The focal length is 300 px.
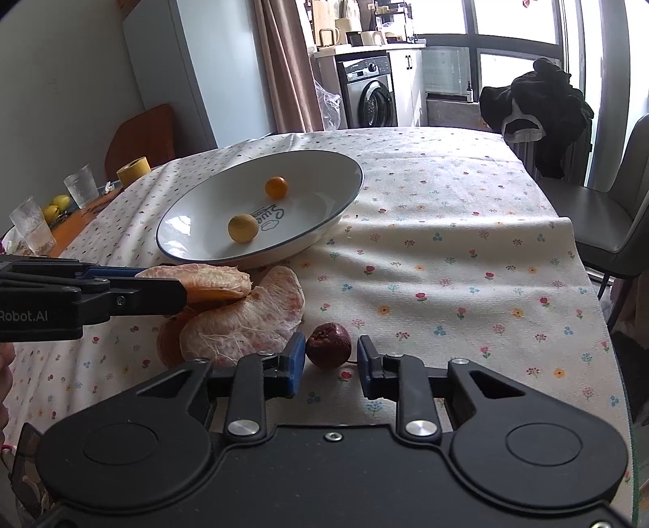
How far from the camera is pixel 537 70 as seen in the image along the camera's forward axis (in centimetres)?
74.8

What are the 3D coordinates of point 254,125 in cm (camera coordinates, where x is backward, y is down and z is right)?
(-113.1, -59.3, -32.8)

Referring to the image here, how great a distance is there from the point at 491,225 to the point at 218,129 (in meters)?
1.08

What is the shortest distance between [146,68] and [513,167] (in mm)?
1436

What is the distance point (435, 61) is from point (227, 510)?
3044 millimetres

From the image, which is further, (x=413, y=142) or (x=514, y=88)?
(x=514, y=88)

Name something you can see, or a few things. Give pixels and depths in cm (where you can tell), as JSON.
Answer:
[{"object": "dark red fruit", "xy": [328, 345], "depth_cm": 14.0}, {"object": "chair", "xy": [608, 219]}]

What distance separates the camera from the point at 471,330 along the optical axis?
0.17 metres

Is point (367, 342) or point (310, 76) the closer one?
point (367, 342)

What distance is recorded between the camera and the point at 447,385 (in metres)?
0.08

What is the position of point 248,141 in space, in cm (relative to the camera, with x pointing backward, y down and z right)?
(-56.7, -25.9, -17.3)

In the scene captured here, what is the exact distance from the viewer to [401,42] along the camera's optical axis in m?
1.94

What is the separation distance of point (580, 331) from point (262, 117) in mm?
1303

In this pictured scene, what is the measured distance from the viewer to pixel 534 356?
141mm

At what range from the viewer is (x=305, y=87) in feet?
3.92

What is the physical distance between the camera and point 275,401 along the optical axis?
0.502 ft

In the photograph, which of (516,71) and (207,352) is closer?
(207,352)

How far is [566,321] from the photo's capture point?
150 millimetres
